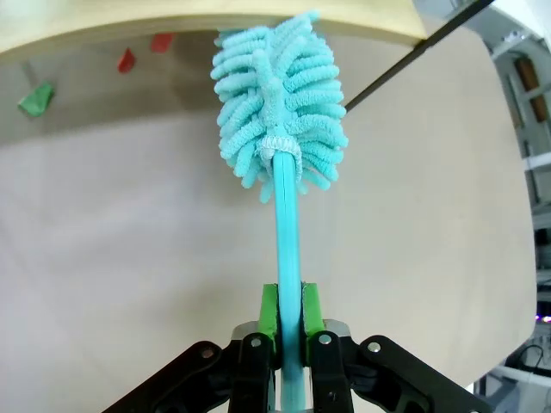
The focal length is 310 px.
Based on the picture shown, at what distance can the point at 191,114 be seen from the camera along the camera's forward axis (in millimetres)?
287

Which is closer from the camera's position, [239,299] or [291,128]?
[291,128]

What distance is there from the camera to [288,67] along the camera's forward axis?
0.422 feet

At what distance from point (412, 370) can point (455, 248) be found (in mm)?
344

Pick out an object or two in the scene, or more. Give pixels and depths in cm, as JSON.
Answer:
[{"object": "teal duster", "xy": [279, 104], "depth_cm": 12.5}]

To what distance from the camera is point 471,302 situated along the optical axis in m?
0.375

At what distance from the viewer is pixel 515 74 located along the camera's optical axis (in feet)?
6.592

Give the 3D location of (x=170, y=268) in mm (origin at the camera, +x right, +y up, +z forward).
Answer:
(-98, -51, 268)

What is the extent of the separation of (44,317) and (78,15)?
0.851ft

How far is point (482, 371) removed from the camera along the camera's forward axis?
1.239 ft

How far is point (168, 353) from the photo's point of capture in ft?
0.845

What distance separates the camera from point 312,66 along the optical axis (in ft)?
0.434

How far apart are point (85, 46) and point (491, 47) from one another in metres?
1.763

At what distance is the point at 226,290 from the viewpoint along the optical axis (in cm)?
28.1

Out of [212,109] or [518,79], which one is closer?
[212,109]

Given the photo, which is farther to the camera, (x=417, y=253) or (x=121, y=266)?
(x=417, y=253)

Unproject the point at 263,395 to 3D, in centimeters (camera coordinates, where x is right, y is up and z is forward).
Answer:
(-0.4, -5.2, 7.8)

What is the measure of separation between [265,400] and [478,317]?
1.430 feet
